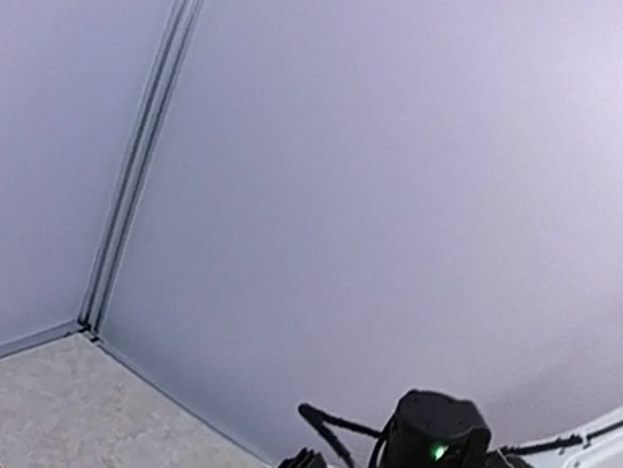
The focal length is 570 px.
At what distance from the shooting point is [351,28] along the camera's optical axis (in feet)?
2.387

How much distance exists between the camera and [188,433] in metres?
0.758

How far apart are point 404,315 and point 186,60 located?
1.614 feet

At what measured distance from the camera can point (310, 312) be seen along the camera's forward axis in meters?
0.798

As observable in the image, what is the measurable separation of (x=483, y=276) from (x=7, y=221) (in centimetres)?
62.4

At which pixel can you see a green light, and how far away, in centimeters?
(434,451), 36.0 centimeters

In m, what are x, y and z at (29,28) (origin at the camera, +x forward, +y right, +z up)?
(0.578, -0.324, 0.242)

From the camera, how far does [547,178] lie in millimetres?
658

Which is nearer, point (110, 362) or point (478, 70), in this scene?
point (478, 70)

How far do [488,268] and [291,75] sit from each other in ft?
1.208

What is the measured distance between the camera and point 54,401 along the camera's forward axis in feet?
2.267

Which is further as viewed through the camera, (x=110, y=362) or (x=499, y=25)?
(x=110, y=362)

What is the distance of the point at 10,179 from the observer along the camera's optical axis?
655 mm

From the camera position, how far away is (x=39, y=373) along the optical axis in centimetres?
73.0

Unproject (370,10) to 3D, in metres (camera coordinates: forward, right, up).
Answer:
(0.715, 0.083, 0.293)

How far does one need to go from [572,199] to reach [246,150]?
449 millimetres

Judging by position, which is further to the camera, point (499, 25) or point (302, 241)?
point (302, 241)

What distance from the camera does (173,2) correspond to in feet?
2.569
